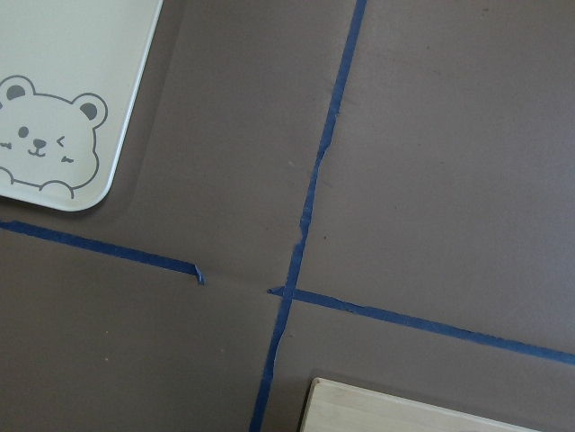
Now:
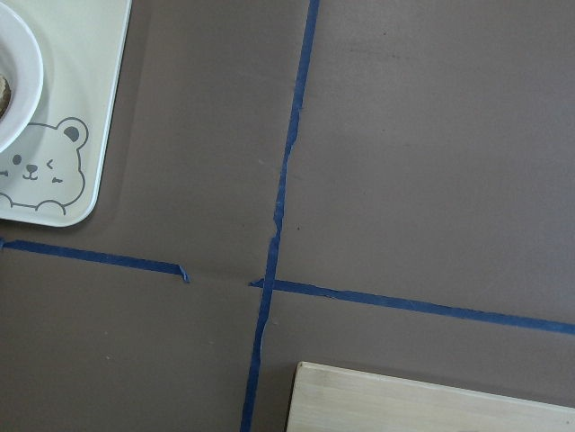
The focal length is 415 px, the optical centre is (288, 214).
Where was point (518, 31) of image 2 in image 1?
[556, 62]
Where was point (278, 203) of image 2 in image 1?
[306, 209]
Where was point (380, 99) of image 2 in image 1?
[418, 113]
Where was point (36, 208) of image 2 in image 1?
[40, 188]
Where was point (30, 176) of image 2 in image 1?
[37, 152]
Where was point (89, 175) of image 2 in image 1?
[104, 158]
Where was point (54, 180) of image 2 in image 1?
[64, 159]
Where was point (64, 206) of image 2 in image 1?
[72, 189]
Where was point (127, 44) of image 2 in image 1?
[159, 23]
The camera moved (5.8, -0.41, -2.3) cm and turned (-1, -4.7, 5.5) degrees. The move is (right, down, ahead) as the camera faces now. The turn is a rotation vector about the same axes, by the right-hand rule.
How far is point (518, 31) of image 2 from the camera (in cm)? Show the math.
In image 1: (556, 62)
Lens distortion: small
Corrected for the turn = (556, 62) rotated by (1, 4.7, -5.5) degrees = (592, 16)
Parallax in x = 592 - 518 = 74 px
Pixels from centre = 592 - 288 = 304 px
Depth = (focal length * move right - pixels from centre * move ahead) / parallax = (415 * 5.8 - 304 * (-2.3)) / 74 = (2407 - (-699.2)) / 74 = 3106.2 / 74 = 42.0 cm
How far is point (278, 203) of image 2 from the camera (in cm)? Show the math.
In image 1: (306, 209)
Lens distortion: small
Corrected for the turn = (306, 209) rotated by (1, 4.7, -5.5) degrees = (339, 198)
Parallax in x = 339 - 278 = 61 px
Pixels from centre = 339 - 288 = 51 px
Depth = (focal length * move right - pixels from centre * move ahead) / parallax = (415 * 5.8 - 51 * (-2.3)) / 61 = (2407 - (-117.3)) / 61 = 2524.3 / 61 = 41.4 cm
